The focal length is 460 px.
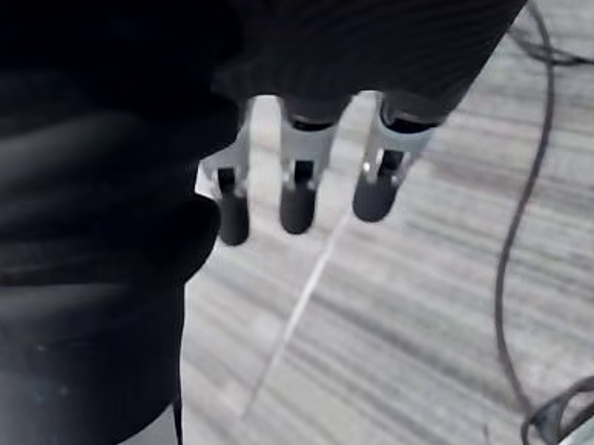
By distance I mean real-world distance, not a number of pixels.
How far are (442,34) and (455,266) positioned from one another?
450 mm

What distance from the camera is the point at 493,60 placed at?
1.778ft

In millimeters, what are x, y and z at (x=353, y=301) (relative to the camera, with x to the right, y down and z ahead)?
(68, 97, 562)

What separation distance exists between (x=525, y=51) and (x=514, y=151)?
0.355 feet

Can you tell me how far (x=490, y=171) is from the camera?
20.28 inches

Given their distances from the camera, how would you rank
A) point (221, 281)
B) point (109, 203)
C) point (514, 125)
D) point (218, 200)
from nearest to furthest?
point (109, 203), point (218, 200), point (514, 125), point (221, 281)

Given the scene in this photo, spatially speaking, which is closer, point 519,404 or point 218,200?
point 218,200

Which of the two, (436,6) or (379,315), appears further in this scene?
(379,315)

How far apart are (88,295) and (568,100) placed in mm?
542

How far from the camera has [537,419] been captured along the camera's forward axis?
430 millimetres

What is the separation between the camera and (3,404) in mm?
55

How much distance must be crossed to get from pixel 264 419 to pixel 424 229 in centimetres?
31.8

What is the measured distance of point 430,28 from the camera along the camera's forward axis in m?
0.087

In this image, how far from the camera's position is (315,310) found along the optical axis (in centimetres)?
58.7

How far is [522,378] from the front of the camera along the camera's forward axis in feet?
1.464

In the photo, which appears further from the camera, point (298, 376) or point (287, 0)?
point (298, 376)

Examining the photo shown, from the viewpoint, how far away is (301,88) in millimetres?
96

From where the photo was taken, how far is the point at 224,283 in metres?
0.686

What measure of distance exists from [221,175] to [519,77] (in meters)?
0.462

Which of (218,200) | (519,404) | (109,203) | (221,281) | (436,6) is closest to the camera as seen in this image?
(109,203)

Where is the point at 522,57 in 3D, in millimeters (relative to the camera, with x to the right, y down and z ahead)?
(237, -172, 526)

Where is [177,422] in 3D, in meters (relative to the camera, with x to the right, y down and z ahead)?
(-0.022, 0.037, 0.082)

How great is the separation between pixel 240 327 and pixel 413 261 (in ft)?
0.868
